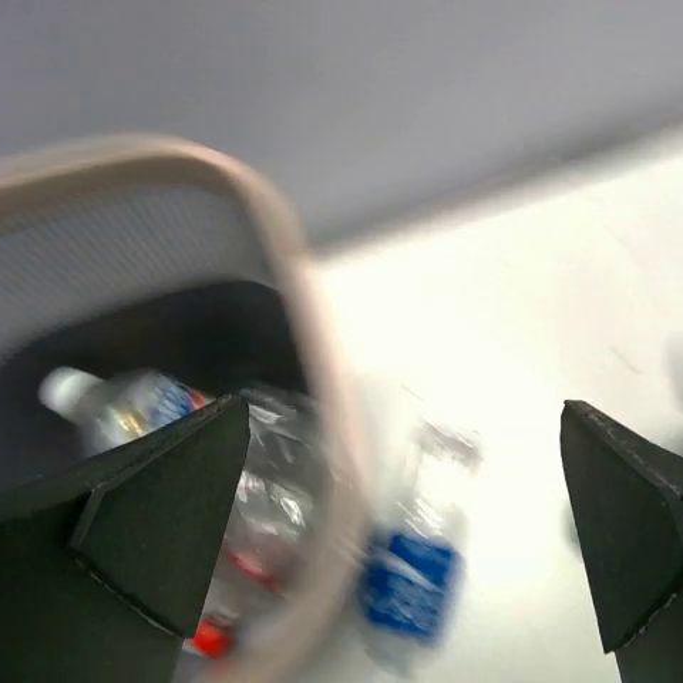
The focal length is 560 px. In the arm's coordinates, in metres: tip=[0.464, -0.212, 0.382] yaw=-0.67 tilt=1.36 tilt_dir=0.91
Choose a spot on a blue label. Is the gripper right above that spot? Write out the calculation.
Blue label: pixel (411, 569)
Spot straight below the gripper: (422, 553)
Gap right in the image ≈ -0.008 m
Gap up in the image ≈ -0.011 m
Image right, in the arm's axes = (cos(yaw), sin(yaw)) = (cos(-0.67), sin(-0.67)) = (0.784, -0.621)
Image up, in the arm's axes = (-sin(yaw), cos(yaw)) = (0.621, 0.784)
Move = gap right × image right + gap up × image up = -0.008 × (0.784, -0.621) + (-0.011) × (0.621, 0.784) = (-0.013, -0.004) m
Target = tip + move = (0.464, -0.212) + (-0.013, -0.004) = (0.451, -0.216) m
Length of the move = √((-0.013)² + (-0.004)²) = 0.014 m
Lined up (within 0.02 m)? 0.014 < 0.02, so yes
